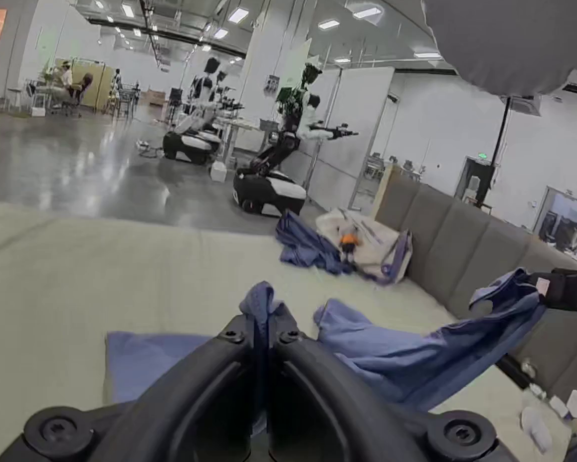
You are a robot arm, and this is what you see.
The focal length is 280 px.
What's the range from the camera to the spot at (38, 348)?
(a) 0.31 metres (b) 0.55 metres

a

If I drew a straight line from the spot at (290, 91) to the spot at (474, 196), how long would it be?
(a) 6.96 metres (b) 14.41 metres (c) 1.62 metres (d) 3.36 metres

a

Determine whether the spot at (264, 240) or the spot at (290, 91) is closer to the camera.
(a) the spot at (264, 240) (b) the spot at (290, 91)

a

